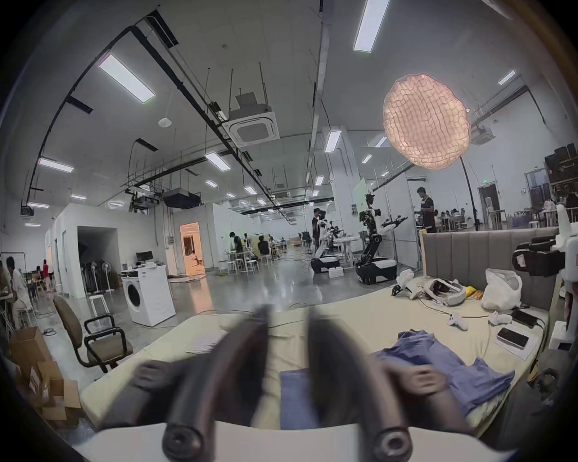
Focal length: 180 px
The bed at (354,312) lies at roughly 0.94 m from the camera.
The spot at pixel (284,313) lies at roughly 1.11 m from the camera.
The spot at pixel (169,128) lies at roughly 4.40 m from the camera.
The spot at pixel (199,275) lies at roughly 6.50 m from the camera.
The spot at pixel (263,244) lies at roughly 6.81 m from the camera.
